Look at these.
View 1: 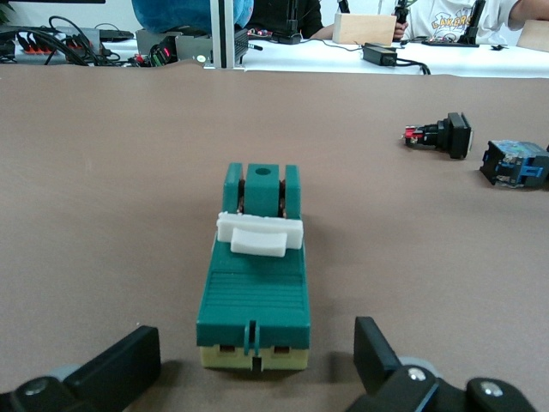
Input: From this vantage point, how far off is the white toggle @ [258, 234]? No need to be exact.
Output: 144 mm or so.
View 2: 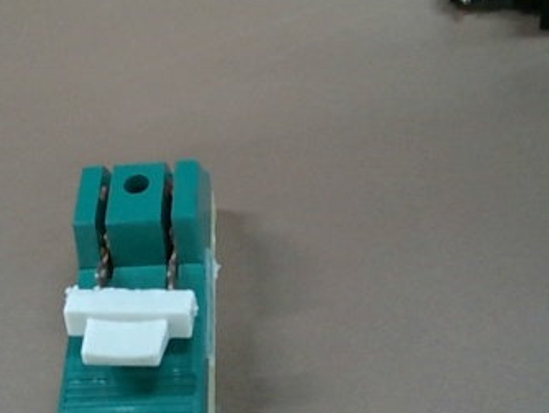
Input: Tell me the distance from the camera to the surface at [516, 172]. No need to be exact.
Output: Roughly 279 mm.
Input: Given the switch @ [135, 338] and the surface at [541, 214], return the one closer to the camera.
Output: The switch @ [135, 338].
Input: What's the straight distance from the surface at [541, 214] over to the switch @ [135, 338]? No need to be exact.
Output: approx 171 mm
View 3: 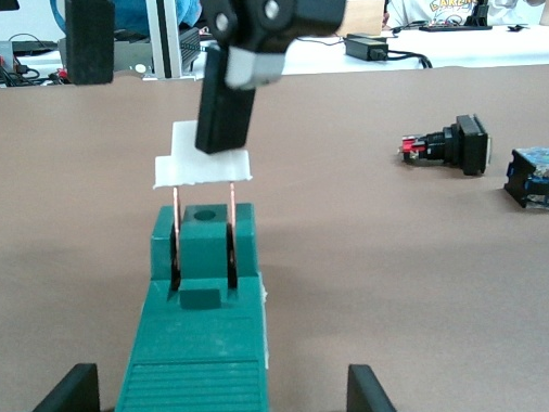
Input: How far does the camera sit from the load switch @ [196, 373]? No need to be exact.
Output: The load switch @ [196, 373] sits about 121 mm away.
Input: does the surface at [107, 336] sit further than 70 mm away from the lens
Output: yep
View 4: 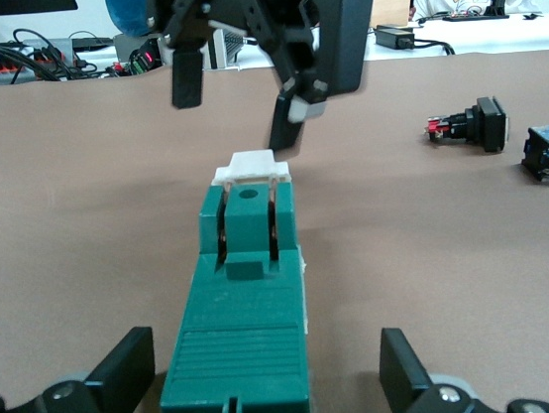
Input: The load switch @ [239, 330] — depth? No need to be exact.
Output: Looks like 128 mm.
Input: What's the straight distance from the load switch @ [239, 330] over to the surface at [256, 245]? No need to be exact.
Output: Around 43 mm, point to point.
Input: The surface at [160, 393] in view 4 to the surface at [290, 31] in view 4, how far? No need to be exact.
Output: Roughly 184 mm in a straight line.
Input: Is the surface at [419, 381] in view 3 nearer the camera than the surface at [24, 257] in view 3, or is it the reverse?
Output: The surface at [419, 381] in view 3 is the nearer one.
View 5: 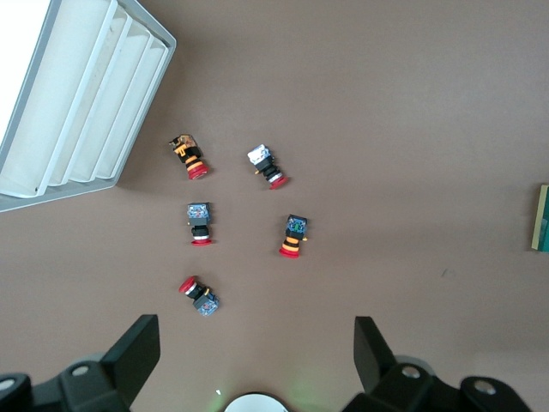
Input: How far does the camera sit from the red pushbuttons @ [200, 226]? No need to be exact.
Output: About 611 mm from the camera.
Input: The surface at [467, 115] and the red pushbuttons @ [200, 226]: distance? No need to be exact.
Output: Estimated: 518 mm.
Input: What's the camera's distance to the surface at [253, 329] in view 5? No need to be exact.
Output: Around 671 mm.
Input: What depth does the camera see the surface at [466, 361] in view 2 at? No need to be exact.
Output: Around 218 mm.
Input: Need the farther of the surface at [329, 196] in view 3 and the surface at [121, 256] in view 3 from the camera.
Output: I think the surface at [329, 196] in view 3.
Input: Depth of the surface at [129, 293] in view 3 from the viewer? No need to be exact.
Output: It's 201 mm away.
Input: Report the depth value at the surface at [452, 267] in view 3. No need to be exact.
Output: 224 mm.
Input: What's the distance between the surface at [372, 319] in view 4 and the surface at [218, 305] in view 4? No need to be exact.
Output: Roughly 72 mm.
